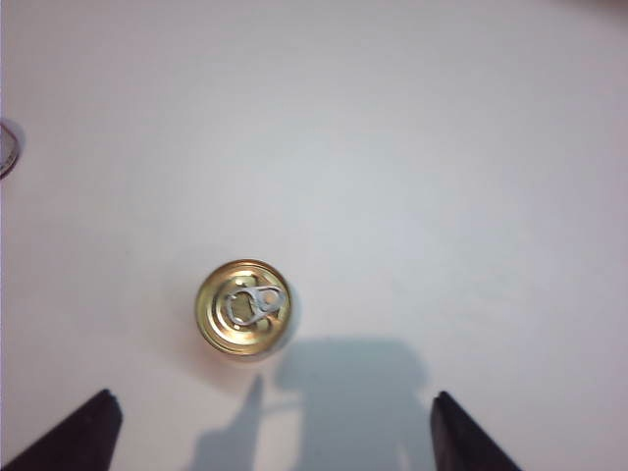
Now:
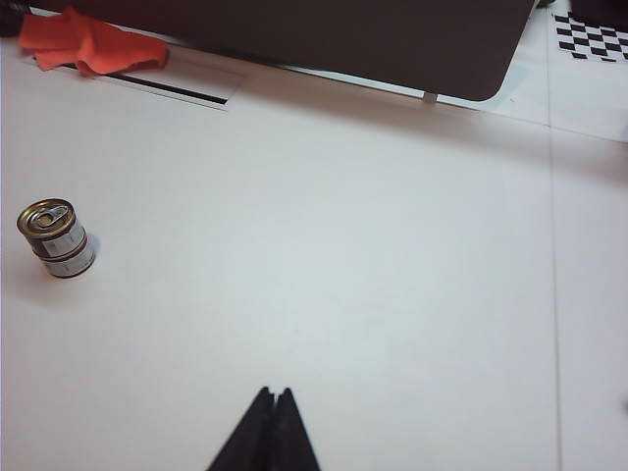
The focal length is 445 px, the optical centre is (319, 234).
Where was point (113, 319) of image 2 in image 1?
[37, 271]
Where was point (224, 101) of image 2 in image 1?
out of view
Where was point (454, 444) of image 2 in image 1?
out of view
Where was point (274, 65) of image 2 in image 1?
out of view
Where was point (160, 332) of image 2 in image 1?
[107, 304]
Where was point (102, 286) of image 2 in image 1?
[27, 210]
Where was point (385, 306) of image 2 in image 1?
[480, 308]
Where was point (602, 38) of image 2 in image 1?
out of view
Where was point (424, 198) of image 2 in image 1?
[570, 114]
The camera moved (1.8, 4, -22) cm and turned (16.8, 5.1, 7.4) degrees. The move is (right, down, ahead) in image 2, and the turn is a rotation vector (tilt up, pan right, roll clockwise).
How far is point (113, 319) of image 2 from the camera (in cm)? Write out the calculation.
Same point in image 1: (37, 271)
Lens distortion: small
With the camera's turn undone = (37, 271) rotated by (-16.8, -5.1, -7.4) degrees = (-33, 463)
Disparity in x = -33 - 113 = -146 px
Pixels from centre = -33 - 319 = -352 px
Depth = (focal length × move right - pixels from centre × move ahead) / disparity = (445 × 1.8 - (-352) × (-22)) / (-146) = (801 - 7744) / (-146) = -6943 / (-146) = 47.6 cm
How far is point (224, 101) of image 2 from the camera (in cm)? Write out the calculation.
Same point in image 1: out of view, so can't triangulate
Estimated depth ≈ 73.9 cm
